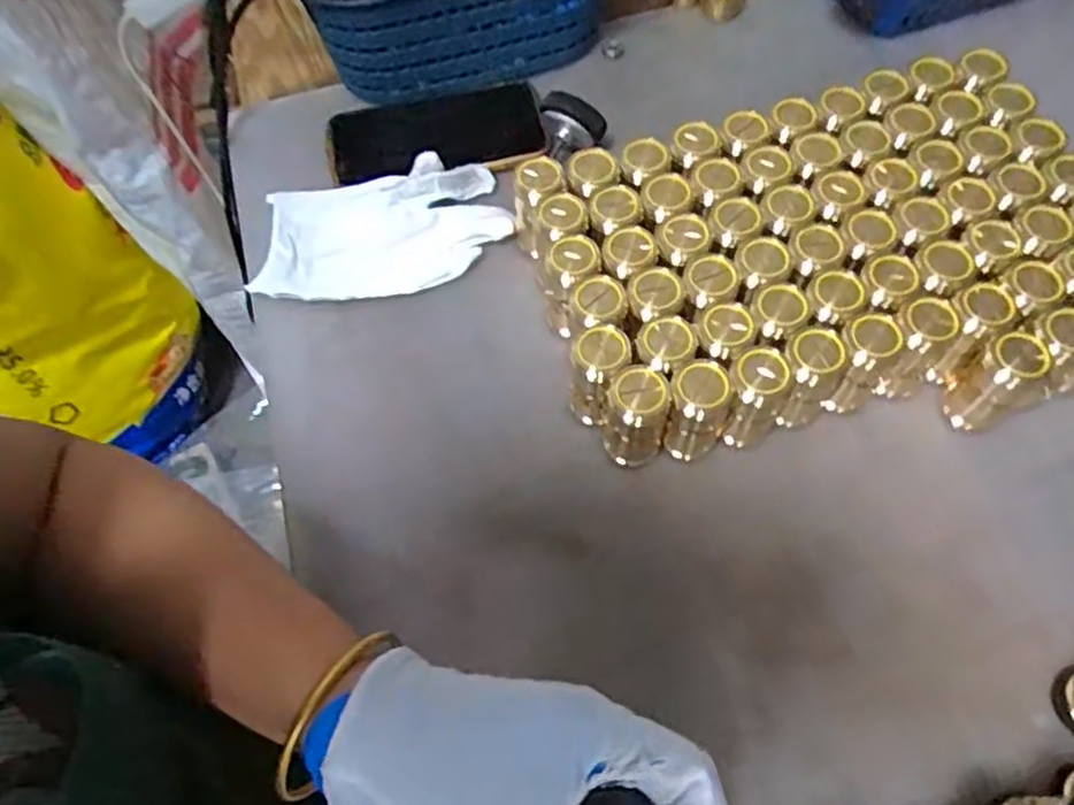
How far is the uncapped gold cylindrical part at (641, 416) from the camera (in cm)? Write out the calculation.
Endpoints: (643, 365), (627, 467)
Real span ≈ 5.6 cm
Span in the image = √((643 − 627)² + (467 − 365)²) = 103 px
Focal length ≈ 780 px
Depth = focal length × real span ÷ span in the image = 780 × 5.6 ÷ 103 = 42.4 cm
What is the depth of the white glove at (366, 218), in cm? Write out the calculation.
Endpoints: (246, 287), (512, 215)
Real span ≈ 18.1 cm
Span in the image = √((512 − 246)² + (287 − 215)²) = 276 px
Depth = focal length × real span ÷ span in the image = 780 × 18.1 ÷ 276 = 51.2 cm
